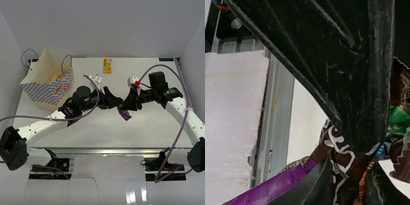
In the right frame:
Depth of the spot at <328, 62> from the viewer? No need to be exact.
11 cm

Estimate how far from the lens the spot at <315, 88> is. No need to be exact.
11 cm

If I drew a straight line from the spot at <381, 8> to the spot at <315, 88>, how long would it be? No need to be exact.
3 cm

